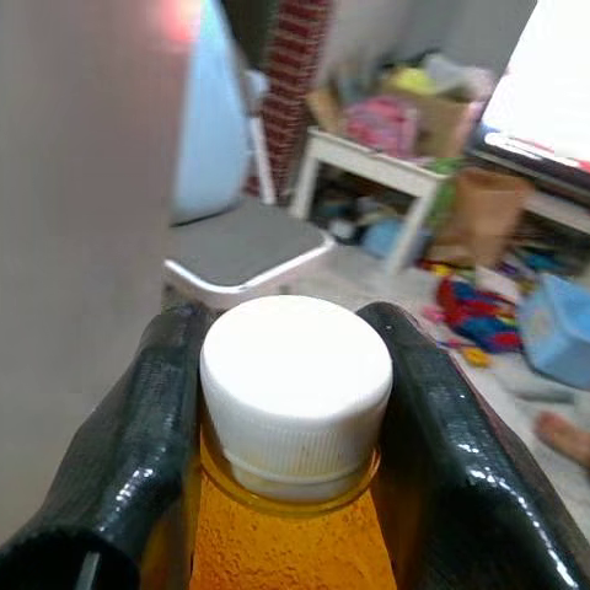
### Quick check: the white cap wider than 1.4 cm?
Yep

